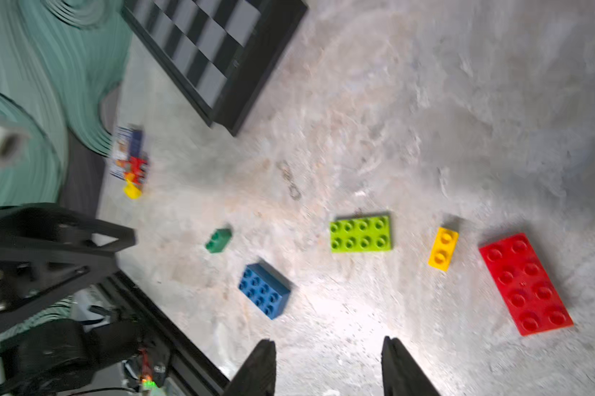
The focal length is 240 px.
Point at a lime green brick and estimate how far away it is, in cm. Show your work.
Pixel: (361, 235)
Edge pixels: (330, 236), (389, 232)
Span in the image = √((389 − 330)² + (236 − 232)²) = 59 px
True span ≈ 6.0 cm
Depth = focal length × true span ÷ span in the image = 240 × 6.0 ÷ 59 = 24.4 cm
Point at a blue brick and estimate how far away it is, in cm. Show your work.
Pixel: (263, 289)
Edge pixels: (243, 273), (283, 307)
Span in the image = √((283 − 243)² + (307 − 273)²) = 52 px
True span ≈ 6.1 cm
Depth = focal length × true span ÷ span in the image = 240 × 6.1 ÷ 52 = 28.2 cm
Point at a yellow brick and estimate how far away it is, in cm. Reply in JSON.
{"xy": [445, 239], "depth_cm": 20.3}
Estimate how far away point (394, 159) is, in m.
0.236
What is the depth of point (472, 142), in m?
0.206
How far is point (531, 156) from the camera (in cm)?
18.8
